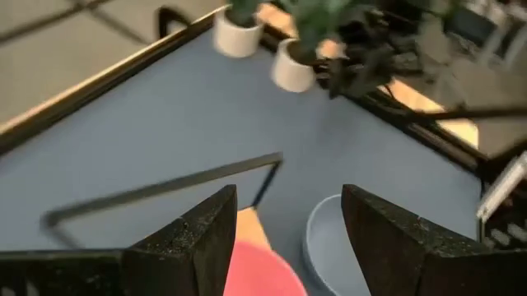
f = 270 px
- Forward distance along the gripper's axis, fingertips to the pink bowl near (262, 275), in millimeters? Reply in plain English.
- In the gripper's forward direction, the gap from the tips to the pink bowl near (262, 275) measures 171 mm.
- If the gripper were to line up with the pink bowl near (262, 275), would it shift left or right? Reply in plain English.
- The pink bowl near (262, 275) lies to the gripper's left.
- In the hand cam, gripper up or down to aim squarely at the pink bowl near (262, 275)? Reply in plain English.
- For the jaws to point directly at the pink bowl near (262, 275), the camera frame direction is down.
